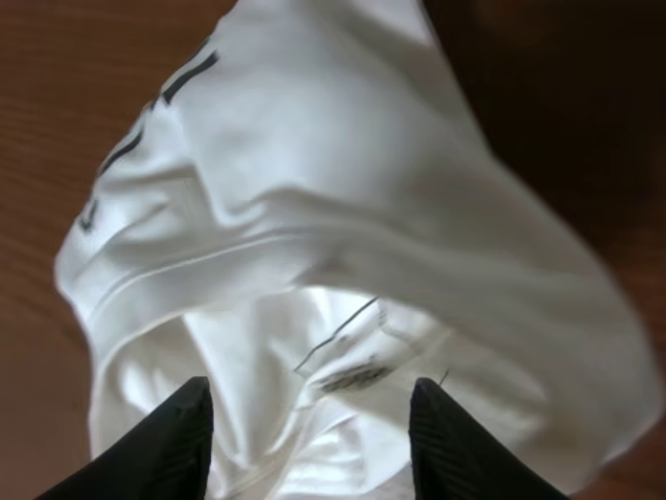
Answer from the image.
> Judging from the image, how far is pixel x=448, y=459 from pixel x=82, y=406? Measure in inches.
Approximately 10.0in.
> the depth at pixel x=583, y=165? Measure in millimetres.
Approximately 181mm.
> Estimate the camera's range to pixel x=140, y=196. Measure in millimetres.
Approximately 161mm.
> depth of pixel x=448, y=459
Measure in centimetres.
Approximately 7.1cm.
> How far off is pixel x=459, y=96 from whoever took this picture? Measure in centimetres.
Approximately 18.2cm.
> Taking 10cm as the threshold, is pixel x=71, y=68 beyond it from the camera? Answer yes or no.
Yes.
